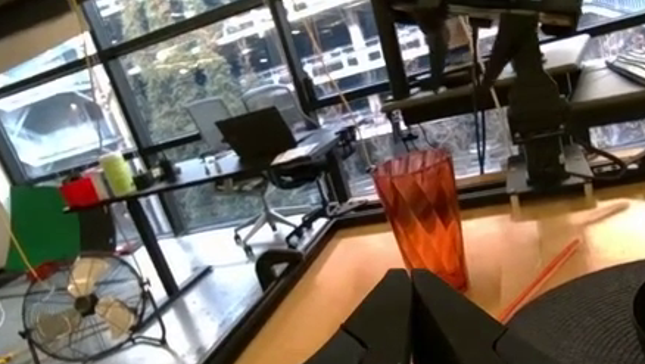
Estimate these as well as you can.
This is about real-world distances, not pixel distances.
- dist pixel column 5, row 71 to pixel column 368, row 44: 2.99 metres
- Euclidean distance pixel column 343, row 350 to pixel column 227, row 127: 2.44 metres
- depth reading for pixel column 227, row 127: 2.44 metres
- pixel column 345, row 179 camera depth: 2.39 metres
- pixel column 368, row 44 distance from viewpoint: 3.35 metres
